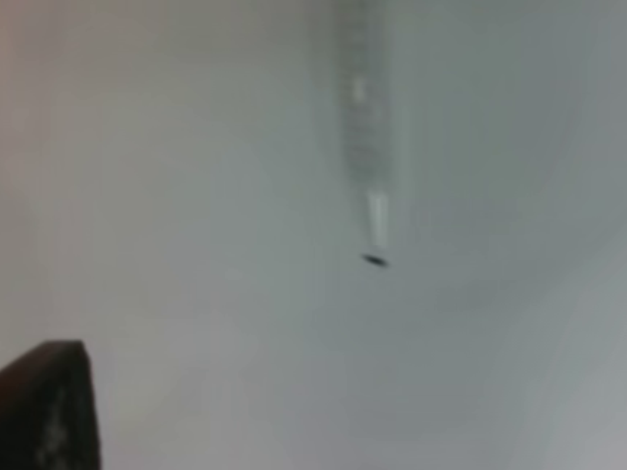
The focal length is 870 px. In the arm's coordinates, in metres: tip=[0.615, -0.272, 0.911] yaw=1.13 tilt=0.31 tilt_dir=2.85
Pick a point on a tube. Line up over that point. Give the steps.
Tube: pixel (357, 45)
Going straight down, the gripper lands at: (430, 238)
Offset right in the image ≈ -0.023 m
Offset up in the image ≈ 0.060 m
Image right, in the arm's axes = (cos(yaw), sin(yaw)) = (cos(1.13), sin(1.13)) = (0.427, 0.904)
Image up, in the arm's axes = (-sin(yaw), cos(yaw)) = (-0.904, 0.427)
Move = offset right × image right + offset up × image up = -0.023 × (0.427, 0.904) + 0.060 × (-0.904, 0.427) = (-0.064, 0.005) m
Goal = tip + move = (0.615, -0.272) + (-0.064, 0.005) = (0.551, -0.267) m
Distance to move = √((-0.064)² + 0.005²) = 0.064 m
Lined up before the move (within 0.02 m)? 0.064 ≥ 0.02, so no
